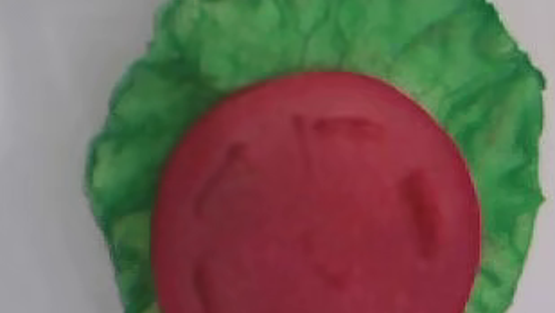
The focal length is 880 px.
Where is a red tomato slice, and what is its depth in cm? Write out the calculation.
Location: (315, 254)
Opposite edges: (153, 243), (480, 243)
Span in the image = 480 - 153 = 327 px
True span ≈ 7.9 cm
Distance from the camera = focal length · true span / span in the image = 880 · 7.9 / 327 = 21.3 cm
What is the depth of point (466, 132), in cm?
22.2
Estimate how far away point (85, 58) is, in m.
0.204
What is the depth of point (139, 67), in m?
0.188
